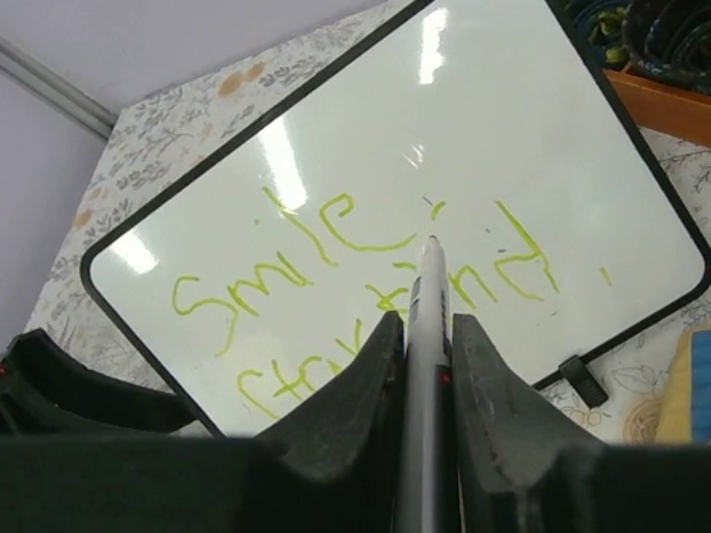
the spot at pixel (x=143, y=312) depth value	39.1cm
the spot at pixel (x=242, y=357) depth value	39.1cm
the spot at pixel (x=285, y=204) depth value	35.5cm
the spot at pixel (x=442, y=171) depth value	33.6cm
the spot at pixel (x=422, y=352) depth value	12.5cm
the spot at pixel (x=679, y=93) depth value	37.0cm
